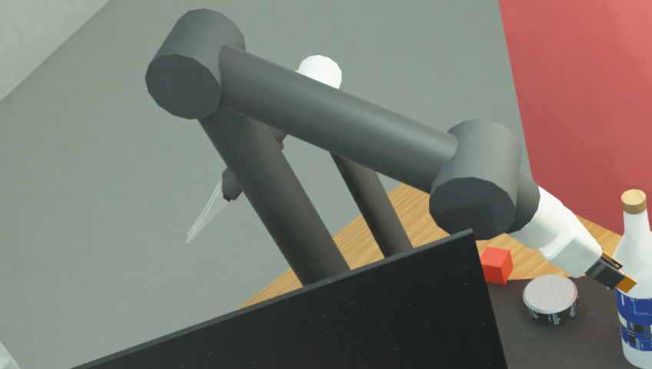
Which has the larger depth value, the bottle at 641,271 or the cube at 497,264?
The cube

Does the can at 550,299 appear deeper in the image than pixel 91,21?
Nope

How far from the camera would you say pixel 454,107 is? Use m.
3.61 m

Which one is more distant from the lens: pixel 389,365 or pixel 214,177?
Pixel 214,177

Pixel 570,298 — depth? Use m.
1.45 m

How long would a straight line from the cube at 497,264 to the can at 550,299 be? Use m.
0.12 m

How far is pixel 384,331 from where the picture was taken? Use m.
0.99 m

